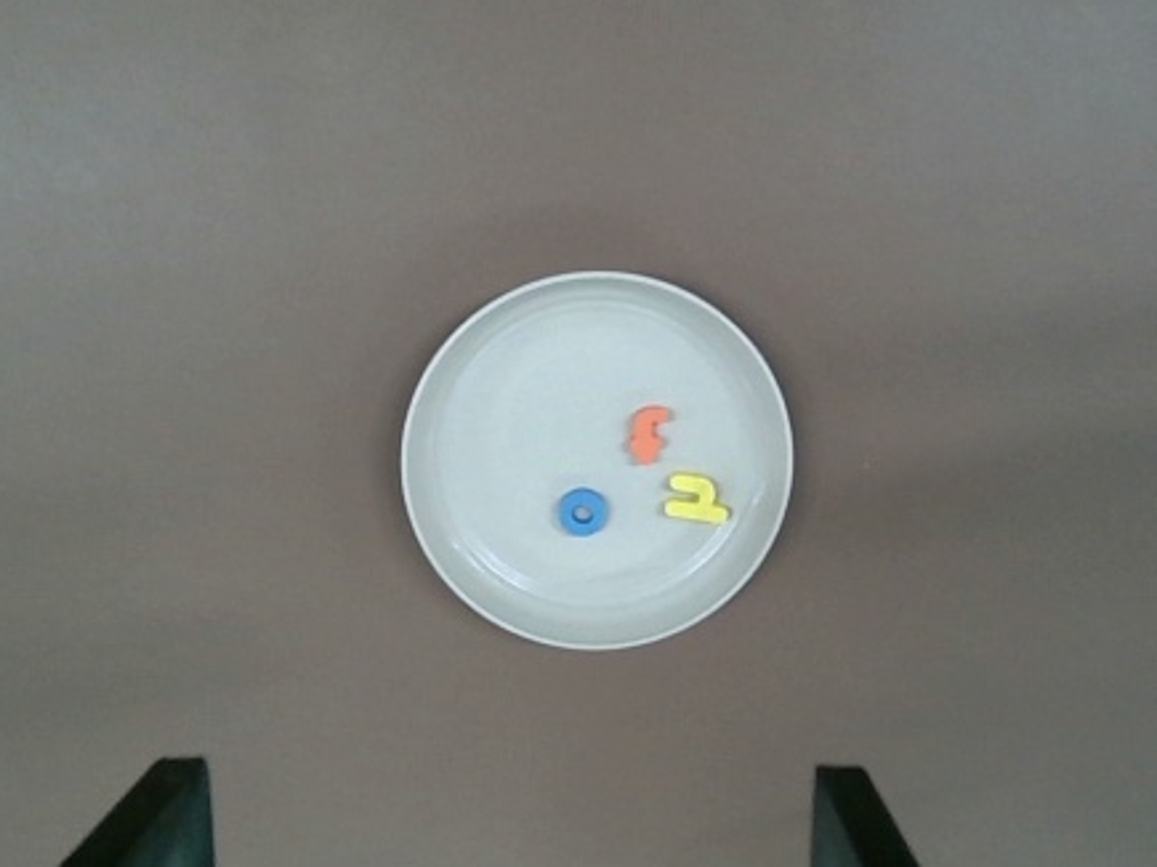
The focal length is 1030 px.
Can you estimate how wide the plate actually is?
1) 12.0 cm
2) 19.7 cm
2) 19.7 cm
